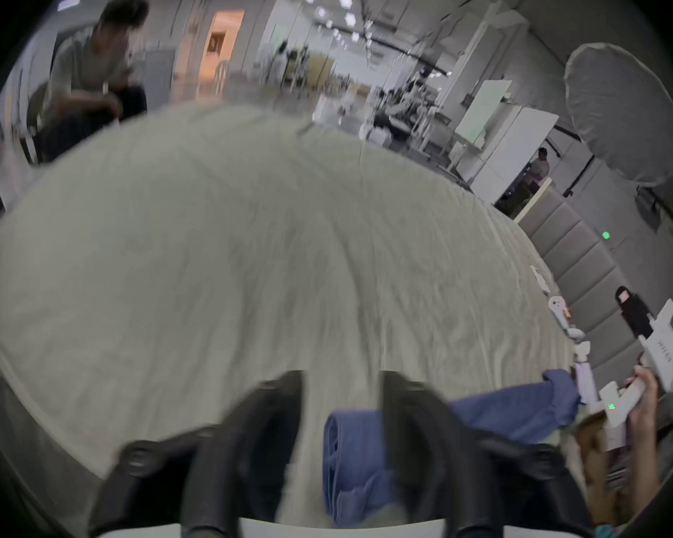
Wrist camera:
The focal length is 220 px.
For this image, is the camera closer to pixel x=496, y=180 or not, when compared with pixel x=318, y=439?
No
For this image, is the camera closer to pixel x=401, y=210 or not, when compared with pixel x=314, y=388?
No
For this image, is the camera closer to pixel x=345, y=304 or not, when compared with pixel x=413, y=278?
Yes
Depth of pixel x=260, y=189 from the viewer (cm)? No need to be exact.
35 cm
